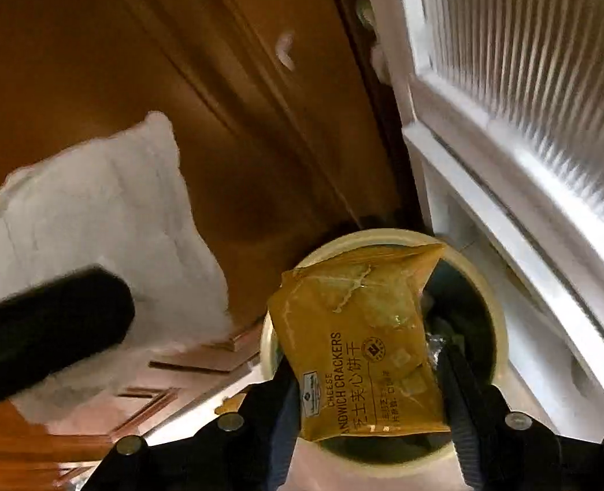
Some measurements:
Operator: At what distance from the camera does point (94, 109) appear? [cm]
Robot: approximately 19.1 cm
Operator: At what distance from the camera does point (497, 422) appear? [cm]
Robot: approximately 6.3 cm
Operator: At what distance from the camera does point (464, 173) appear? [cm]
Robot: approximately 19.8 cm
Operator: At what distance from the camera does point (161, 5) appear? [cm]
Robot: approximately 16.1 cm
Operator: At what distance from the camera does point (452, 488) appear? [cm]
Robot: approximately 44.9 cm
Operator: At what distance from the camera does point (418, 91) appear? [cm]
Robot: approximately 20.0 cm
